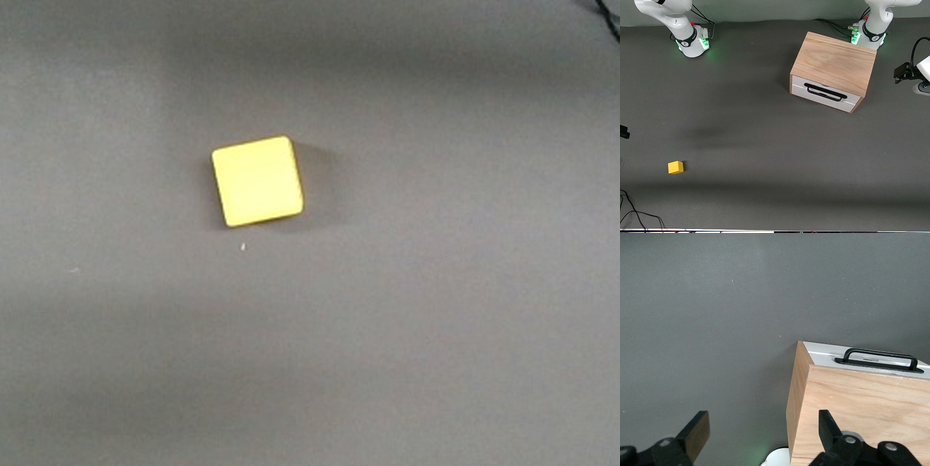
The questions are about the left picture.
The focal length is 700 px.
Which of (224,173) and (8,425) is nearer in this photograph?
(224,173)

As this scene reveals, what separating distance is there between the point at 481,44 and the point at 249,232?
21.2cm

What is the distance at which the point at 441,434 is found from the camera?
1.719 feet

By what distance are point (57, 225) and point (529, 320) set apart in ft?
1.161

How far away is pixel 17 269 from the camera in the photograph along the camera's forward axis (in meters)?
0.514

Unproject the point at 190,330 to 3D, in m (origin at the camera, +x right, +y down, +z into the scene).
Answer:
(-0.088, 0.073, 0.518)

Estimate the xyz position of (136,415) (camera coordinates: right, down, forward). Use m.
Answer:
(-0.131, 0.138, 0.524)

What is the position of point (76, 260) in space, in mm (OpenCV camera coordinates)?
(-170, 20, 513)

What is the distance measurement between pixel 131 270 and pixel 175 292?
0.035 metres

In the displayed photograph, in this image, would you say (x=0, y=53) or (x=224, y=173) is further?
(x=0, y=53)

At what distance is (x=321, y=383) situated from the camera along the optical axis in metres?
0.521

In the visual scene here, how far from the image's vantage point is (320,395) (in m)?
0.522

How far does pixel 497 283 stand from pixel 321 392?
15.3cm

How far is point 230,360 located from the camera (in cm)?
51.9

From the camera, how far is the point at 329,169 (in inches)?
19.95

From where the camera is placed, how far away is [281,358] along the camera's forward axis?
51.9 cm

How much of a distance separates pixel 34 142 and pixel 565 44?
383 millimetres

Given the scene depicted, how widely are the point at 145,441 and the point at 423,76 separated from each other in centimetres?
33.8

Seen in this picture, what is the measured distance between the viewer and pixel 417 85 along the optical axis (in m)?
0.501

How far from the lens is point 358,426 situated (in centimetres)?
52.4
